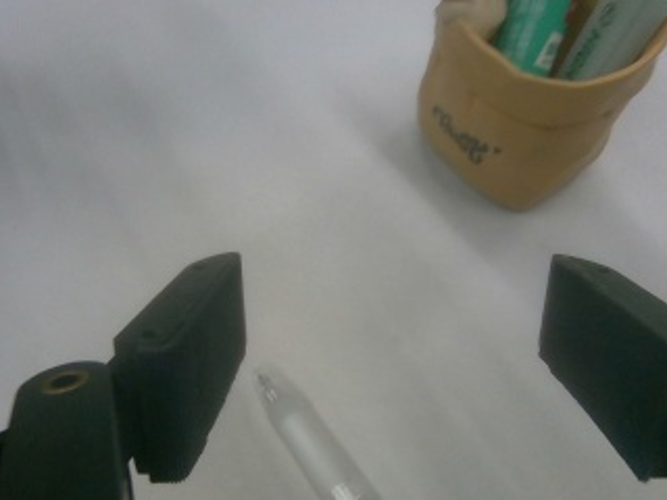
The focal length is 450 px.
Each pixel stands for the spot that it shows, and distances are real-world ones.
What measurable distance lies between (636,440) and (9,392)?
0.235 meters

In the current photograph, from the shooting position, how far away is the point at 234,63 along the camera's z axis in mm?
278

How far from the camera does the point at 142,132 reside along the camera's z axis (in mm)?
262

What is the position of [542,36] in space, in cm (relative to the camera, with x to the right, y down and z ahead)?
(7.5, -7.6, 15.8)

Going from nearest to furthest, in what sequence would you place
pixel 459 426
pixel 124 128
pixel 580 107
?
pixel 580 107 → pixel 459 426 → pixel 124 128

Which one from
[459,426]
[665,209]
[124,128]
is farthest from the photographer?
[124,128]

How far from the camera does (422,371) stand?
0.594 ft

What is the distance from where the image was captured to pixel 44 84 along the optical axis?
0.293 m

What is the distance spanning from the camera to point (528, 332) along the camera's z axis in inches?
7.16

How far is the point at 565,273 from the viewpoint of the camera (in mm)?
87

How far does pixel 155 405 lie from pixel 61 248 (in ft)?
0.664

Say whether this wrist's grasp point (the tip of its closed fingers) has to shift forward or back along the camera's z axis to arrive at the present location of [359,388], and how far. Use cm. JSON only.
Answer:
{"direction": "forward", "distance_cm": 7.0}

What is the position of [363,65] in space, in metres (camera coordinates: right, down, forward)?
(0.018, -0.107, 0.262)

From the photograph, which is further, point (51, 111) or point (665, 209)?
point (51, 111)

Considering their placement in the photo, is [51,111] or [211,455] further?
[51,111]

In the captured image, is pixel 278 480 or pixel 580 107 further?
pixel 278 480

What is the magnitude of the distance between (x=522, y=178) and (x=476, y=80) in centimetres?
4.7

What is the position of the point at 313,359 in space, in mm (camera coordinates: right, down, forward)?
(-8, 46, 190)

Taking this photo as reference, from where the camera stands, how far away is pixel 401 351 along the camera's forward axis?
0.186m

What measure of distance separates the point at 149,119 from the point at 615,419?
267mm

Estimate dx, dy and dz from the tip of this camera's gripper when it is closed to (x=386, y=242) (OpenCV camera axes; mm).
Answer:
(11, -10, 97)

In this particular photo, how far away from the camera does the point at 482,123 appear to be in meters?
0.172

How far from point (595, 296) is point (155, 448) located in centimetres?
7.7

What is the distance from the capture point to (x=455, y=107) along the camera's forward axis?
0.179m

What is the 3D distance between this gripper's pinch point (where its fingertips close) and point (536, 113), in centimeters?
8.6

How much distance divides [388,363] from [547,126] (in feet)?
0.354

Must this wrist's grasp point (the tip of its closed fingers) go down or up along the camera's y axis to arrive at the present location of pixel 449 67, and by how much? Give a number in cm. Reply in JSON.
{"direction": "up", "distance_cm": 7.6}
